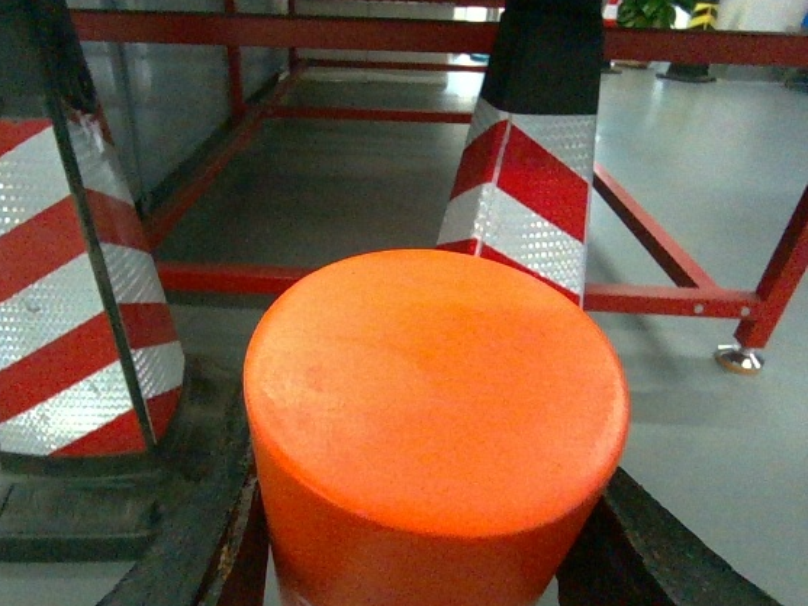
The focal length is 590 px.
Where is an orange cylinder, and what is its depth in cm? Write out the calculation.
Position in the image: (438, 402)
Opposite edges: (256, 448), (621, 448)
Apparent size = 621 − 256 = 365 px
Actual size ≈ 4.0 cm
Distance = focal length × actual size ÷ apparent size = 590 × 4.0 ÷ 365 = 6.5 cm
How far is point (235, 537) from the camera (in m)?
0.070
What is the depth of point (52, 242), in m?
0.595
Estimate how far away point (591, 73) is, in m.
0.581
